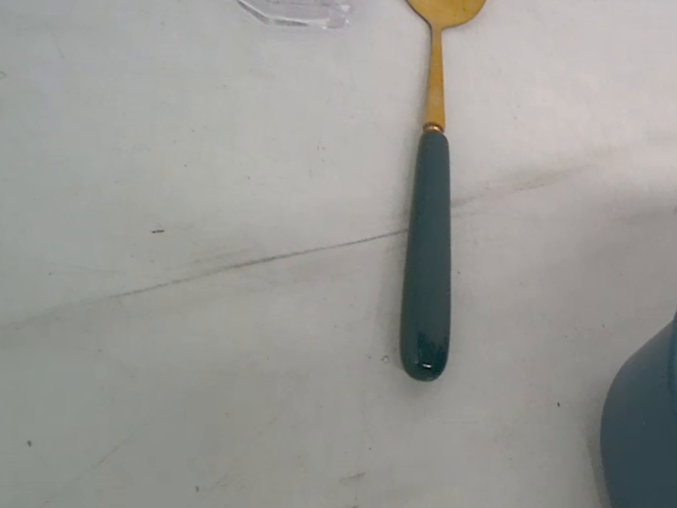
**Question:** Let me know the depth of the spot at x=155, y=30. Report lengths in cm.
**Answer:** 24 centimetres

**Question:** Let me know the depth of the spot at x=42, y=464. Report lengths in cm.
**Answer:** 18 centimetres

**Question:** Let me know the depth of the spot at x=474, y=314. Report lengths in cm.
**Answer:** 21 centimetres

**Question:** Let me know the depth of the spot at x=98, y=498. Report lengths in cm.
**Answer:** 18 centimetres

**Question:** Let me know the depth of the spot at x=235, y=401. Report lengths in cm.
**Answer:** 19 centimetres

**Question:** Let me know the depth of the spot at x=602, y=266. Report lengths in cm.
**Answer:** 23 centimetres

